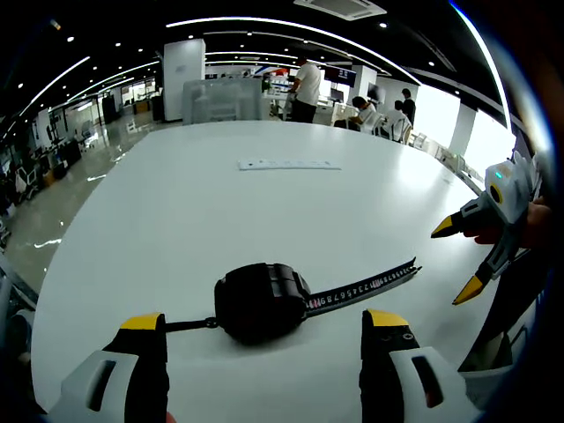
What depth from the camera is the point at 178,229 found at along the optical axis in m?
0.272

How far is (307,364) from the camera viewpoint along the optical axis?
150 millimetres

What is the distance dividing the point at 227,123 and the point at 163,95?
4976 mm

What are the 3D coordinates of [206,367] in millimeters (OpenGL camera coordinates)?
(-66, -146, -139)

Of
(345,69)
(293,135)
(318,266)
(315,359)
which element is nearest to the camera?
(315,359)

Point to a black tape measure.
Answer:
(262, 300)

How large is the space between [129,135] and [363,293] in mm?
5042

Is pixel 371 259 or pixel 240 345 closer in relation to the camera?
pixel 240 345

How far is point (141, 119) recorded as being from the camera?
4.011 meters

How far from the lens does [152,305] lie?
0.582ft

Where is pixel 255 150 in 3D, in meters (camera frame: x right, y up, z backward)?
(-0.050, 0.209, -0.514)

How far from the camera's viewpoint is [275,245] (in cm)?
26.5

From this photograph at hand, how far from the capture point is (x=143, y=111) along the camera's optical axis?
426.2 centimetres

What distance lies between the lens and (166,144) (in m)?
0.549

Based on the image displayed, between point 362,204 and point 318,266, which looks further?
point 362,204

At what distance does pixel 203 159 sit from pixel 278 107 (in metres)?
3.631

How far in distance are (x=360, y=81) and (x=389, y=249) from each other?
5.188m

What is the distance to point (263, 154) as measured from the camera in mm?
491
